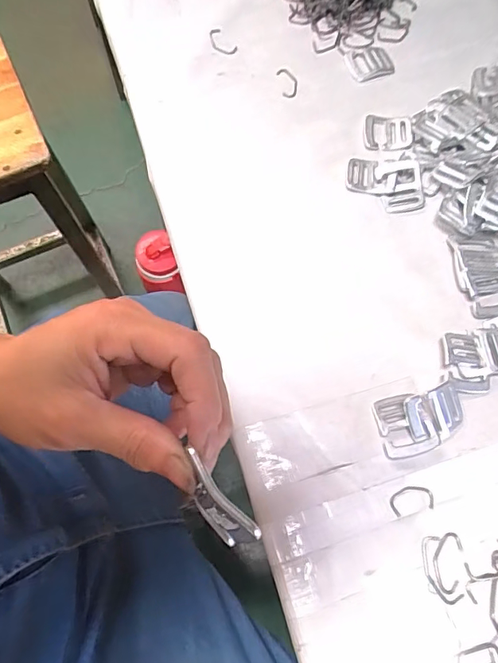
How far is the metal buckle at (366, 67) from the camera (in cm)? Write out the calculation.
Edges: (348, 69), (390, 58)
True size: about 4.6 cm
Size in the image = sqrt((390 - 348)^2 + (69 - 58)^2) = 43 px
Focal length: about 460 px
Depth = focal length * true size / size in the image = 460 * 4.6 / 43 = 49.2 cm
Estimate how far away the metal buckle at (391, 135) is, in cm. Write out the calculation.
Edges: (363, 133), (413, 133)
True size: about 4.8 cm
Size in the image = 413 - 363 = 50 px
Depth = focal length * true size / size in the image = 460 * 4.8 / 50 = 44.2 cm
